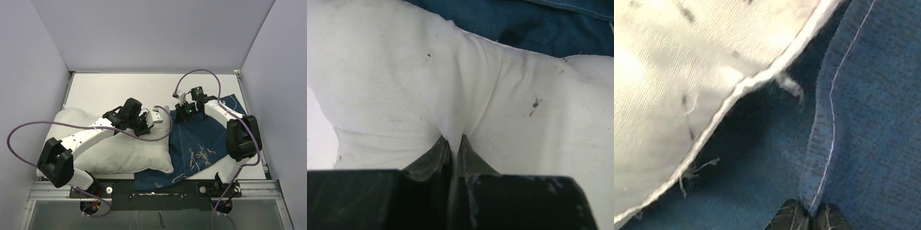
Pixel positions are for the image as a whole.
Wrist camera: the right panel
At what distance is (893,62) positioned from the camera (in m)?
0.146

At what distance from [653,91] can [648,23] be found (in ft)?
0.064

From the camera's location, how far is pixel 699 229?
0.574 ft

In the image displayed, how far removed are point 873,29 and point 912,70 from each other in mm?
20

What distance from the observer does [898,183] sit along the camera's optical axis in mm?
142

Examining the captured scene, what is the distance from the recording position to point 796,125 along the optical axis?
0.525 feet

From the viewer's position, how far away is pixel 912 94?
0.472 ft

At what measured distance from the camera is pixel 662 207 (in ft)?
0.607

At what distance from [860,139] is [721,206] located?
65 mm

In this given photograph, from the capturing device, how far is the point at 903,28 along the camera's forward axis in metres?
0.144

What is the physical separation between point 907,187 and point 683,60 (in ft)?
0.280

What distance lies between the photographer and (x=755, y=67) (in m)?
0.133

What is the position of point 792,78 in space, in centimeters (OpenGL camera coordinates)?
(1.0, 1.3, -15.9)

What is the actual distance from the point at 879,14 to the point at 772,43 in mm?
42

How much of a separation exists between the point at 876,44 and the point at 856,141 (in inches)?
1.38

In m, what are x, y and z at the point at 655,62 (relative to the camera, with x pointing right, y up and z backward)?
(-0.032, 0.015, -0.130)

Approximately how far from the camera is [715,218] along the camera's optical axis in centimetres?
17.3

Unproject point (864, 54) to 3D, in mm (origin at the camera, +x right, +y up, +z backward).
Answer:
(35, 21, -147)
